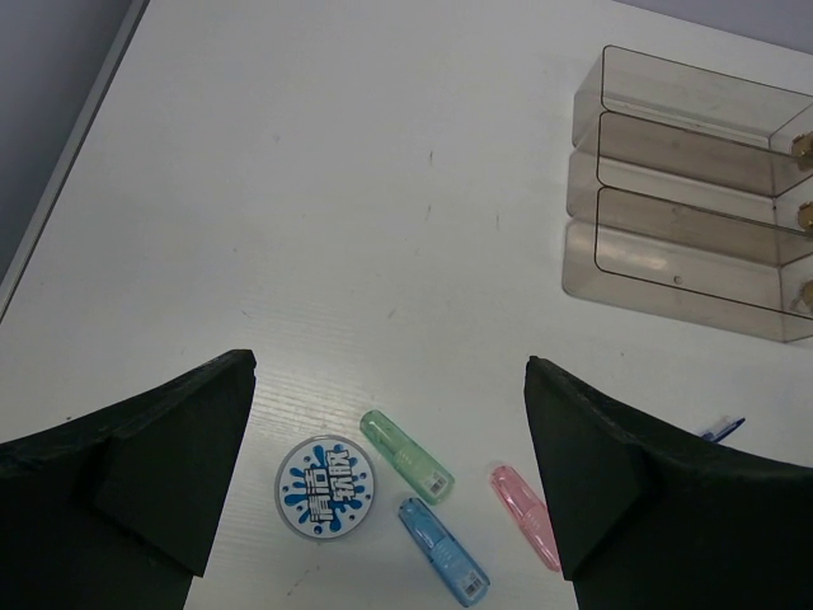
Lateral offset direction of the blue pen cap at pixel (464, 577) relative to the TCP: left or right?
Right
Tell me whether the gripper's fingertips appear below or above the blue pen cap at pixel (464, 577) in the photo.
Above
